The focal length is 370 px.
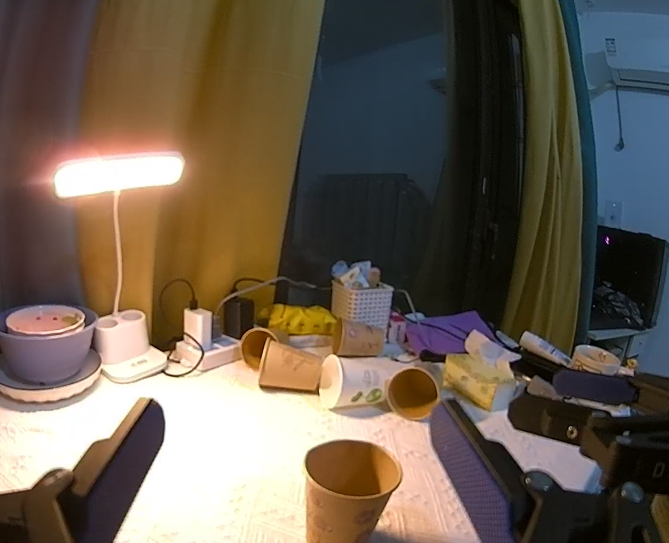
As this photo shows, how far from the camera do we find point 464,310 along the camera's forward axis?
1276mm

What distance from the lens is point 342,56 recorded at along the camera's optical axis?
1.070m

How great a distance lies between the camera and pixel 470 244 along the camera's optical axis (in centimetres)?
126.6

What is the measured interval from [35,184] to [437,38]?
1493 millimetres

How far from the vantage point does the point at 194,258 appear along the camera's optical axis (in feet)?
1.945

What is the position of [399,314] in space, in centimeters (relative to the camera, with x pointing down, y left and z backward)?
(9.2, -14.2, -78.5)

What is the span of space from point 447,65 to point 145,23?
4.176 ft

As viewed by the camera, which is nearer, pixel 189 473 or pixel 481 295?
pixel 189 473

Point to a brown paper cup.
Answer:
[350, 496]

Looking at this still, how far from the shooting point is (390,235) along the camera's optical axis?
48.20 inches

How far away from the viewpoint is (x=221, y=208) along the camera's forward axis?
0.585 m

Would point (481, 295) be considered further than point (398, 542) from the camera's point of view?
Yes

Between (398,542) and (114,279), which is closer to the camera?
(398,542)

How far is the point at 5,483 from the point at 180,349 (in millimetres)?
368

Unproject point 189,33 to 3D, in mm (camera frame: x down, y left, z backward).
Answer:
(-387, 215, -463)

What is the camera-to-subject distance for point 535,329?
3.770 ft

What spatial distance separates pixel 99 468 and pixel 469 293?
1.321m

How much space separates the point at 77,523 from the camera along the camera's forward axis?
0.052 m
